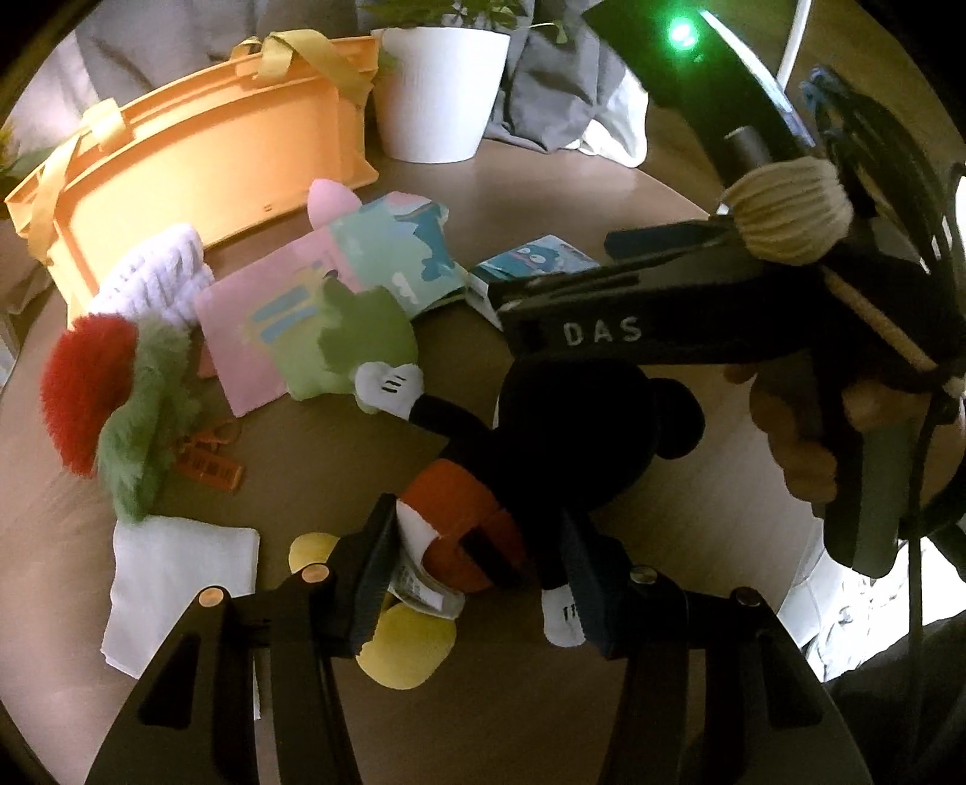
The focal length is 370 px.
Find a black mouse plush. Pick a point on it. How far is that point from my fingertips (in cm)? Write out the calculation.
Where the fingertips would meet: pixel (477, 506), depth ≈ 13.1 cm
Black mouse plush: pixel (578, 429), depth ≈ 11.2 cm
Ahead = object depth - fingertip depth = 11.2 - 13.1 = -1.9 cm
Right of the fingertips ≈ 3.1 cm
Down from the fingertips ≈ -2.9 cm
Distance = √(ahead² + right² + down²) = √((-1.9)² + 3.1² + (-2.9)²) = 4.7 cm
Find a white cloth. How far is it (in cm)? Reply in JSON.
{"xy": [179, 271], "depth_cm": 14.4}
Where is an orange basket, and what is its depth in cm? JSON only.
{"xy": [226, 148], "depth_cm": 16.1}
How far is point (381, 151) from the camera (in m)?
0.33
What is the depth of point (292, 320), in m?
0.17
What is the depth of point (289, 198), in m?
0.23
